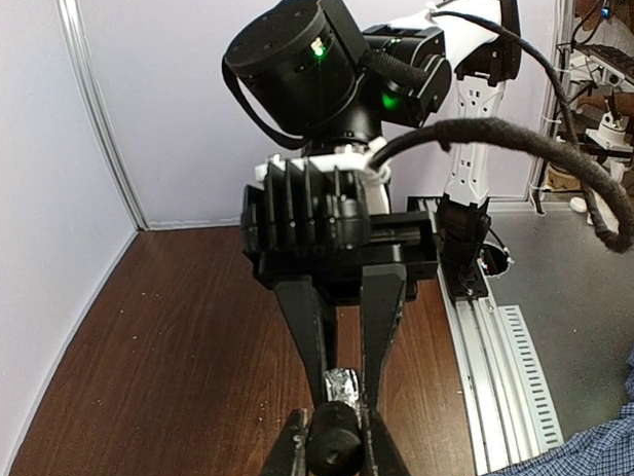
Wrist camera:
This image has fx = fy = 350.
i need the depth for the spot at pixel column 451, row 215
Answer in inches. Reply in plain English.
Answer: The estimated depth of the spot at pixel column 451, row 215 from the camera is 20.3 in.
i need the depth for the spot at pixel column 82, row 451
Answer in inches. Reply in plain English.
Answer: The estimated depth of the spot at pixel column 82, row 451 from the camera is 14.6 in.
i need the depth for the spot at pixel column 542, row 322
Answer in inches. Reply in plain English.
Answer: The estimated depth of the spot at pixel column 542, row 322 from the camera is 18.5 in.
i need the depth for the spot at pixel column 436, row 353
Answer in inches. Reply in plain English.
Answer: The estimated depth of the spot at pixel column 436, row 353 from the camera is 18.5 in.
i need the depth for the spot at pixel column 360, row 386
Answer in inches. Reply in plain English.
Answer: The estimated depth of the spot at pixel column 360, row 386 from the camera is 5.9 in.
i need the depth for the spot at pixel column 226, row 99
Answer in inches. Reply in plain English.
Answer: The estimated depth of the spot at pixel column 226, row 99 from the camera is 26.1 in.
